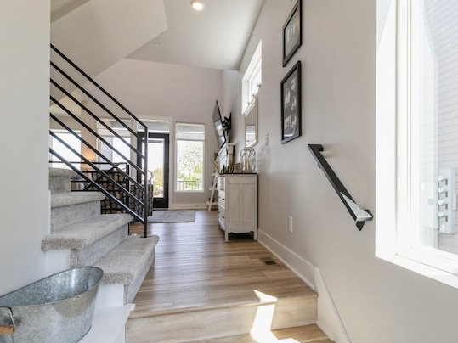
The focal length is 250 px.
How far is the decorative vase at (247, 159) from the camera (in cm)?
343.6
